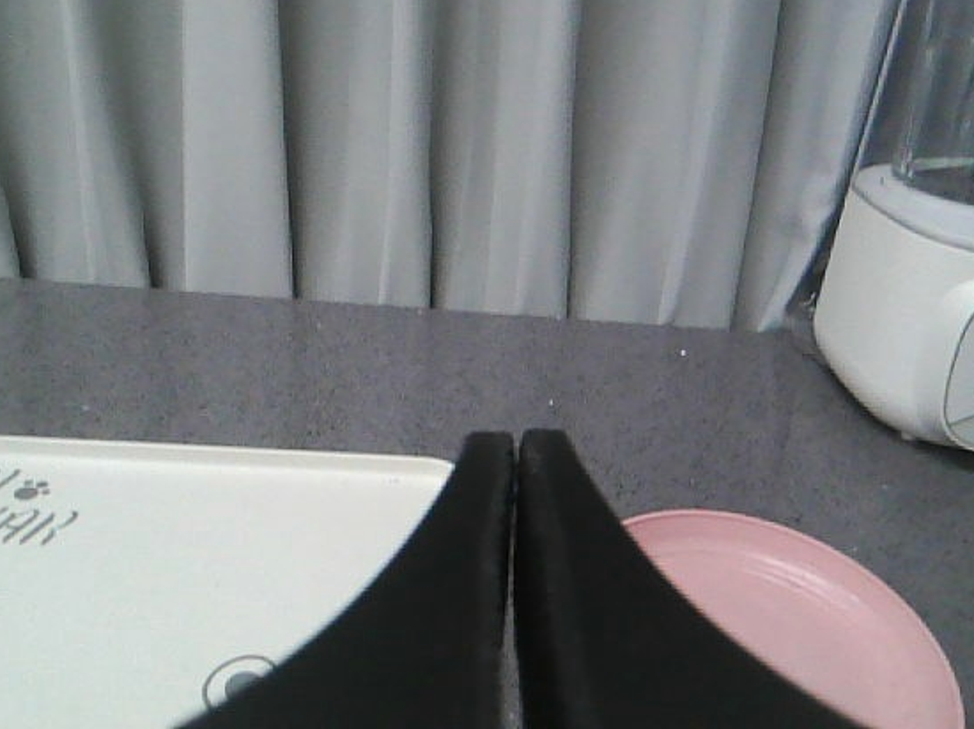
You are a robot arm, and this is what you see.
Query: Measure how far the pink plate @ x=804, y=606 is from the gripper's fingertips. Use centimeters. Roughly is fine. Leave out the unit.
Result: 42
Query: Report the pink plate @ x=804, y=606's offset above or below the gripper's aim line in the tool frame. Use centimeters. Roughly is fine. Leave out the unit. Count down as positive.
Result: 27
